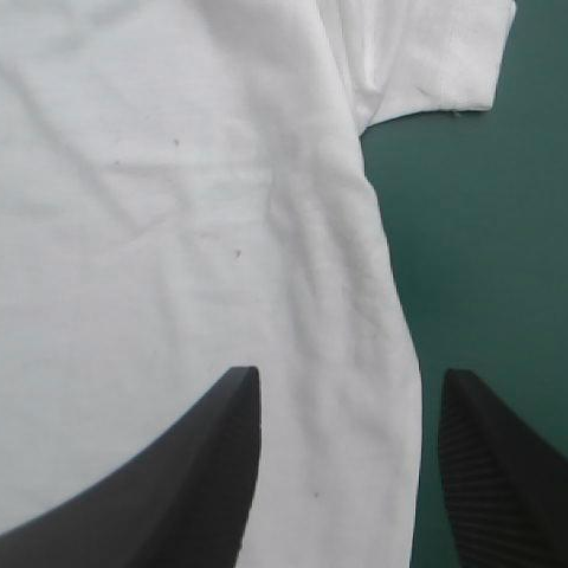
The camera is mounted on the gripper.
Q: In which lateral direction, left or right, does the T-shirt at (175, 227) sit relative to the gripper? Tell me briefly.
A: Left.
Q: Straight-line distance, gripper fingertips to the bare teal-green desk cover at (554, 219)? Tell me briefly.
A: Roughly 162 millimeters.
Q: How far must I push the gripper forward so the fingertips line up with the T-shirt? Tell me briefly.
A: Something like 137 millimeters.
